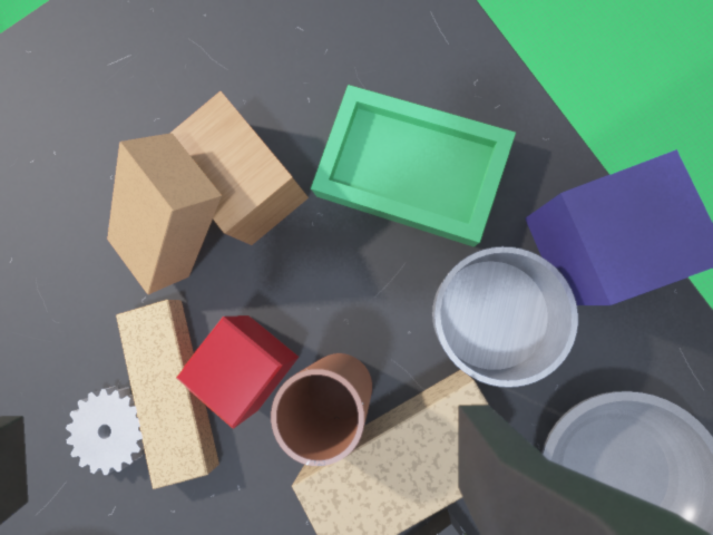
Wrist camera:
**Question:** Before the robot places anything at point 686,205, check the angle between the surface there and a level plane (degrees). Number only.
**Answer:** 0

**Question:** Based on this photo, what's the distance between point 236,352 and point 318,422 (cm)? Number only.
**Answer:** 5.8

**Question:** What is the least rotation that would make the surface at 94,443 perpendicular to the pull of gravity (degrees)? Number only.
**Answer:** 1

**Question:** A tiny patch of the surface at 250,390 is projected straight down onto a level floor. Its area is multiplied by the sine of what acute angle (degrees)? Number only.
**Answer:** 89

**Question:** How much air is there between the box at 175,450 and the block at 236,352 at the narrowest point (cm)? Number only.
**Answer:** 0.7

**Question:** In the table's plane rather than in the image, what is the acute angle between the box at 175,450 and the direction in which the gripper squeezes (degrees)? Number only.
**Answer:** 75

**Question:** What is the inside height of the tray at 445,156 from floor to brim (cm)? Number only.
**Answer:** 0.9

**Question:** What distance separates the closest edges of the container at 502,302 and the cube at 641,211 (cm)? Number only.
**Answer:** 0.5

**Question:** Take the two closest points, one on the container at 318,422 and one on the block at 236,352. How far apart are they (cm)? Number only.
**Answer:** 1.0

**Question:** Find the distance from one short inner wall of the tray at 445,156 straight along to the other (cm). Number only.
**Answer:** 8.4

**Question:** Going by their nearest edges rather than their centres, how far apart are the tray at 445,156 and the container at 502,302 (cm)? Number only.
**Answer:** 0.6

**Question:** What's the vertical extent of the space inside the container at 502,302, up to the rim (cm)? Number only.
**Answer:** 3.0

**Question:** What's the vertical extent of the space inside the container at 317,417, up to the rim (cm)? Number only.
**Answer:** 6.4

